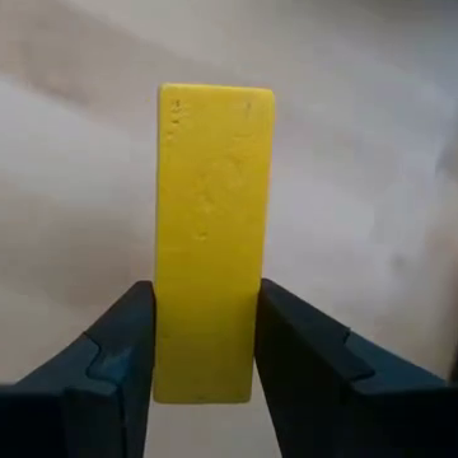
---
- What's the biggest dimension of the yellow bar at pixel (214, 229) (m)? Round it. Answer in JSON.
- {"answer_m": 0.07}
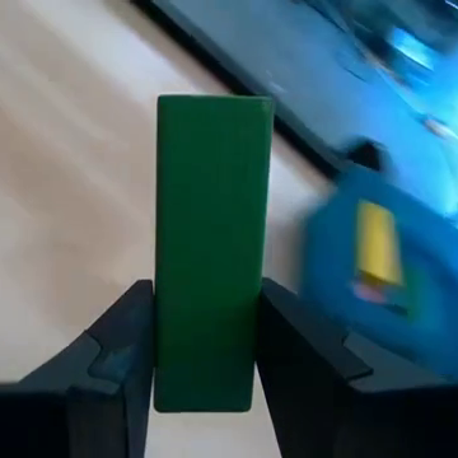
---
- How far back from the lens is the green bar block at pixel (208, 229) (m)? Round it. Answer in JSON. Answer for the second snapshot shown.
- {"answer_m": 0.09}
